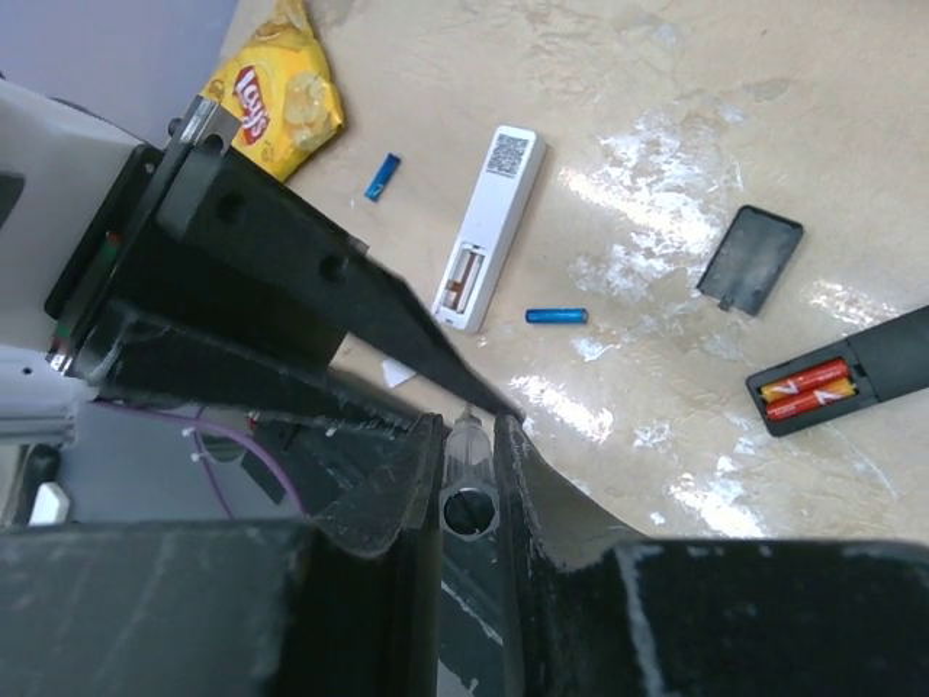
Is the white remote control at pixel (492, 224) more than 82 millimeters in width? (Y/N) N
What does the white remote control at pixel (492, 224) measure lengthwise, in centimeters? A ruler laid along the white remote control at pixel (492, 224) would read about 14.8 centimeters.
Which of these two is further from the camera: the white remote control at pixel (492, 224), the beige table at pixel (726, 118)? Of the white remote control at pixel (492, 224) and the beige table at pixel (726, 118), the one with the larger depth is the white remote control.
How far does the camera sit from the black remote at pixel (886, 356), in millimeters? The depth of the black remote at pixel (886, 356) is 290 millimeters.
